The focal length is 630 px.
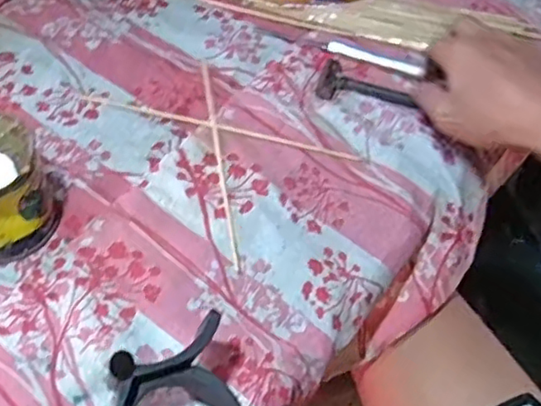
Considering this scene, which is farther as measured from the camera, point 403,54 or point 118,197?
point 403,54

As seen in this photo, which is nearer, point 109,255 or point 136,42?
point 109,255

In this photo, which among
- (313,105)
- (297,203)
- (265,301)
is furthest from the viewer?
(313,105)

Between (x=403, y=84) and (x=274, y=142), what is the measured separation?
12.9 cm

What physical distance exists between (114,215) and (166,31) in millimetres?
216

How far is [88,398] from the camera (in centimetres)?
37.1

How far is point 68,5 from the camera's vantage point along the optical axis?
0.59m

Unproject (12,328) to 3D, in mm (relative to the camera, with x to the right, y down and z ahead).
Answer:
(-165, 80, 388)

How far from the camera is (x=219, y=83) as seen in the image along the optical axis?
0.54m

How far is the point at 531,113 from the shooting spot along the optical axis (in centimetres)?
42.0

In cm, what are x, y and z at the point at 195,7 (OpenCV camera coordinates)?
(-7.4, -18.8, 60.6)

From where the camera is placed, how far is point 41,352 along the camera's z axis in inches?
15.07

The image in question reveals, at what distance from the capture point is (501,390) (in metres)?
0.51

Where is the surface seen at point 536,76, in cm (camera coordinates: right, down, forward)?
(17.0, -8.2, 43.0)

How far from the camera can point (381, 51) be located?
570 mm

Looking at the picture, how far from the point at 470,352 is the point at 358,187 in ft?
0.56

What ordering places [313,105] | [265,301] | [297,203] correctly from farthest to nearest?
[313,105]
[297,203]
[265,301]

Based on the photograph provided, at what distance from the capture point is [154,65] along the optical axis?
0.55m

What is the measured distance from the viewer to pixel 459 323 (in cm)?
54.7

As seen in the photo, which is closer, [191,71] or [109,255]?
[109,255]

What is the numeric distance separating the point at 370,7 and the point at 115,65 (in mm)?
240

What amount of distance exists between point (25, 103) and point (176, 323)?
0.803 feet

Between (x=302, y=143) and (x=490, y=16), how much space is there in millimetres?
245
